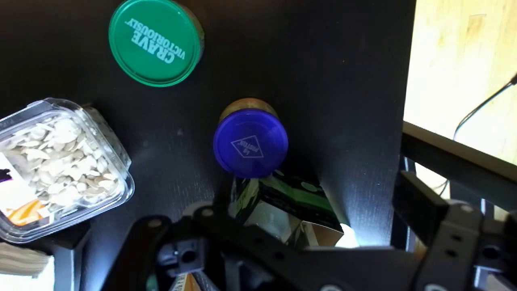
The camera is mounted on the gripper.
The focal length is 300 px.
Query: With only leftward moves allowed in the camera's view, which of the blue lid at 250,138 or the green lid at 156,36 should be moved to close the gap between them?
Result: the blue lid
Query: If the picture were mirrored top-to-bottom, would the green lid at 156,36 then sit nearer the top edge than the blue lid at 250,138?
Result: no
Query: Which is horizontally closer to the left edge of the image, the blue lid at 250,138 or the green lid at 156,36?
Result: the green lid
